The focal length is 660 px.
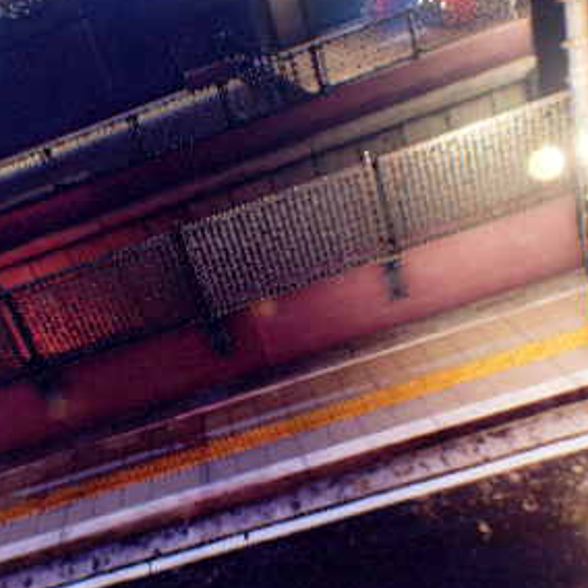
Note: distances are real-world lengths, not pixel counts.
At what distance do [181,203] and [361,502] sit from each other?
13.2 m

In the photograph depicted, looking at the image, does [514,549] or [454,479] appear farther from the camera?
[454,479]

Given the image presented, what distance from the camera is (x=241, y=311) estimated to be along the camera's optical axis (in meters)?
8.33

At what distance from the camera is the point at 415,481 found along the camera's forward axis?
661cm

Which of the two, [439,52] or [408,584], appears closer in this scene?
[408,584]

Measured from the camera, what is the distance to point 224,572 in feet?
19.9

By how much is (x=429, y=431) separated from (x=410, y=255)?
95.3 inches

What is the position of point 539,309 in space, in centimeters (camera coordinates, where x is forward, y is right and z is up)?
(845, 278, -24)

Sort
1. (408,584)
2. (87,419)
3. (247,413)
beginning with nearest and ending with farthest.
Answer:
(408,584)
(247,413)
(87,419)

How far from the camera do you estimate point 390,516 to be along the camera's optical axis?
6.26m

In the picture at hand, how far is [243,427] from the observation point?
7.73 m

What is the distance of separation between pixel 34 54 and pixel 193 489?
46439 millimetres

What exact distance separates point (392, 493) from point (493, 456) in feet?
3.36

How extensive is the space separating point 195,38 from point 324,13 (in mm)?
10290

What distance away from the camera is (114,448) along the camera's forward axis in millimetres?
7986

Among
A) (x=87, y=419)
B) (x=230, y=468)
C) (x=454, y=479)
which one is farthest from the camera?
(x=87, y=419)

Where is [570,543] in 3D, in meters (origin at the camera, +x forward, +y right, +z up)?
(5.61, 2.15, -2.02)

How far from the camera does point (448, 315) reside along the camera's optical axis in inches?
345

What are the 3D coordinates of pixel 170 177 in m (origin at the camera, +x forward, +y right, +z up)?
(18.19, -3.49, 3.14)

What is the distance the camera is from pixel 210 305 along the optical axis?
8.02m

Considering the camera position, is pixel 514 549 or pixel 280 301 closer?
pixel 514 549

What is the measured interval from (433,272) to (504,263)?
860 mm

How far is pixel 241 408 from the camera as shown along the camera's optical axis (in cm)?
809
